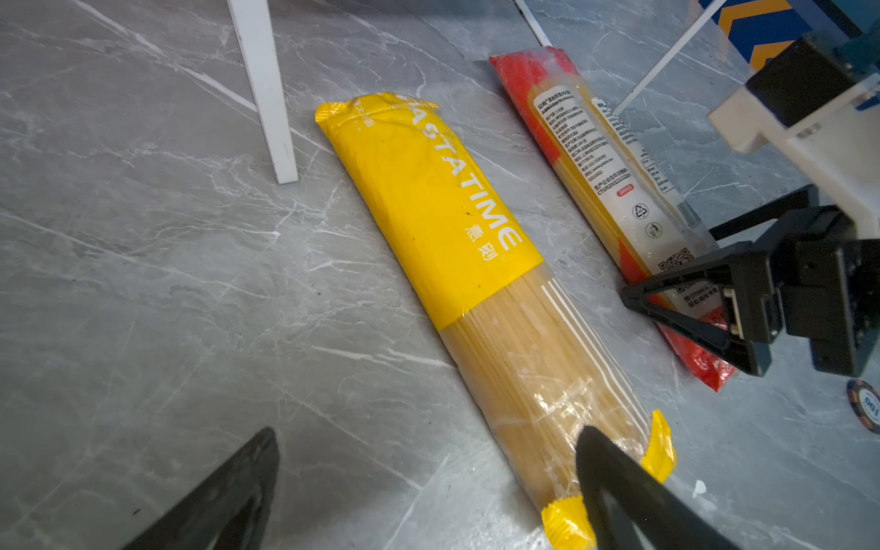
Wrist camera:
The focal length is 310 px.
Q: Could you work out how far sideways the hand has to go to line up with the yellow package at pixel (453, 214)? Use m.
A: Right: 0.012 m
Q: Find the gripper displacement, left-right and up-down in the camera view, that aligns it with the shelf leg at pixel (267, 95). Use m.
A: Left: 0.074 m, up: 0.091 m
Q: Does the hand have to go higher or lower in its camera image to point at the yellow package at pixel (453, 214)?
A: Up
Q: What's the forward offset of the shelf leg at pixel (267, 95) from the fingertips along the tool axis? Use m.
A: 0.095 m
